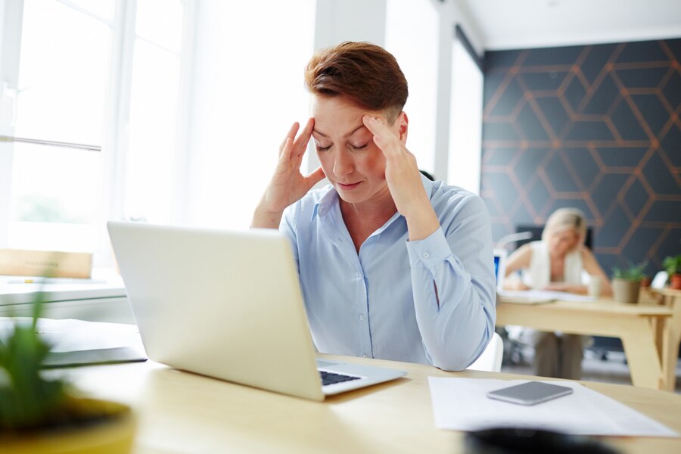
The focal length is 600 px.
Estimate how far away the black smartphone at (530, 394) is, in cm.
80.6
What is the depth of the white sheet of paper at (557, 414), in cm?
72.6
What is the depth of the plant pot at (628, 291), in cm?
312.3
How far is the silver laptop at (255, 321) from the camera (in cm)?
80.6
